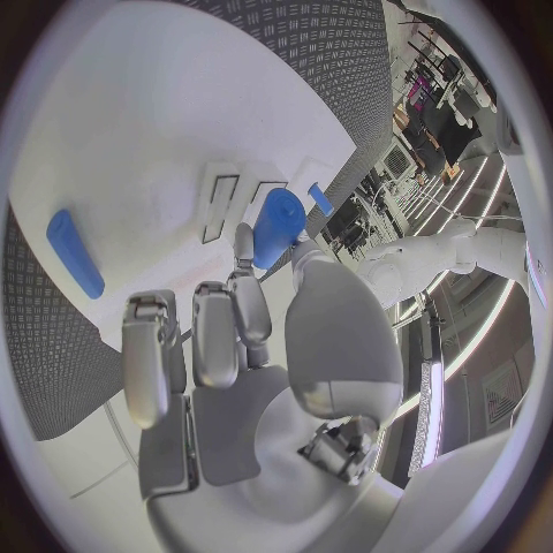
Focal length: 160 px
i need the depth for the spot at pixel column 346, row 243
Give it in centimetres. No need to be exact. Return JSON.
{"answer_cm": 182}
How much depth separates the spot at pixel column 211, row 110 from the spot at pixel column 258, row 186, in centimetres? No need to be exact. Return JSON.
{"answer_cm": 5}
Guess how far the spot at pixel column 217, row 229 is from the lens. Give it in centimetres. No need to be exact. Return JSON.
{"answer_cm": 13}
In three-dimensional space, how far apart are the spot at pixel column 346, row 243 and the spot at pixel column 275, row 126, in centimetres? No need to be exact. Return JSON.
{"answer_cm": 198}
Of the spot at pixel column 324, row 131 and the spot at pixel column 186, row 160, which lies nearer to the camera? Return JSON.
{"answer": "spot at pixel column 186, row 160"}
Distance of the spot at pixel column 275, row 126 from the lens, in centimetres? No need to be exact. Return JSON.
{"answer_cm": 10}
